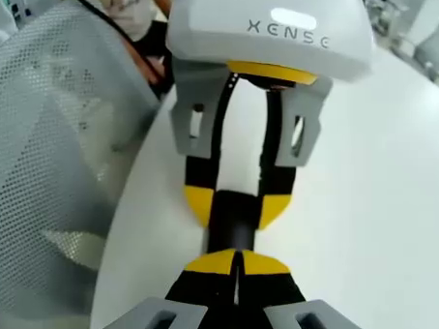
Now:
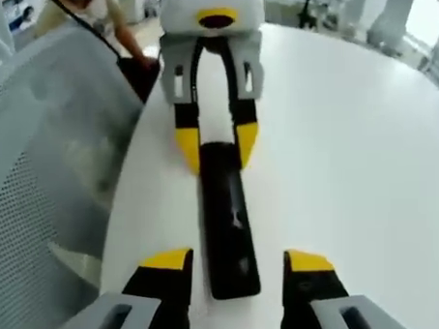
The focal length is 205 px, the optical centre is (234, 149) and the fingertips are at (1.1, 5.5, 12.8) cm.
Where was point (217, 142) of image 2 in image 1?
[236, 192]
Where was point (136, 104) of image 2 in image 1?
[151, 103]
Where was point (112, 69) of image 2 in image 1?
[123, 63]
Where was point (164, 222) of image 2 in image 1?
[161, 272]
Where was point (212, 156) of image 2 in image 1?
[225, 212]
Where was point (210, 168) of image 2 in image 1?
[220, 224]
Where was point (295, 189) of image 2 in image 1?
[308, 261]
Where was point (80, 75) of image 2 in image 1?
[87, 64]
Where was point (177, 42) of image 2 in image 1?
[199, 67]
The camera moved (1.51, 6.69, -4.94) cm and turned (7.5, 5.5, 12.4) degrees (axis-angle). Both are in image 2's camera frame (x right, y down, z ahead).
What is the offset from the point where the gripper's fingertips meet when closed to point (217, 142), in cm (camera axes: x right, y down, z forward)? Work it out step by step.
Same point in image 1: (236, 192)
Lens distortion: small
Without the rotation = (236, 192) rotated by (-7.5, -5.5, -12.4) degrees = (229, 222)
Parallax in y = 222 − 142 = 80 px
Pixels from centre = 222 − 149 = 73 px
Depth = (focal length × move down − pixels from centre × move ahead) / parallax = (205 × 6.69 − 73 × (-4.94)) / 80 = (1371.45 − (-360.62)) / 80 = 1732.07 / 80 = 21.7 cm
Right of the camera = (x − centre x) × depth / focal length = (217 − 234) × 21.7 / 205 = -1.8 cm
Down from the camera = (y − centre y) × depth / focal length = (142 − 149) × 21.7 / 205 = -0.7 cm
Offset = (right, down, depth) − fingertips = (-1.8, -0.7, 21.7) − (1.1, 5.5, 12.8) = (-2.9, -6.2, 8.9) cm
Between the fingers? no
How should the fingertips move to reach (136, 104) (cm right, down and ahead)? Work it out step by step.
Same point in image 1: (151, 103)
Lens distortion: too large to triangulate
Depth by eye ≈ 27.5 cm
Right of the camera ≈ -14.6 cm
Down from the camera ≈ -6.7 cm
Offset = (right, down, depth) − fingertips = (-14.6, -6.7, 27.5) − (1.1, 5.5, 12.8) = (-15.7, -12.2, 14.7) cm
Between the fingers? no
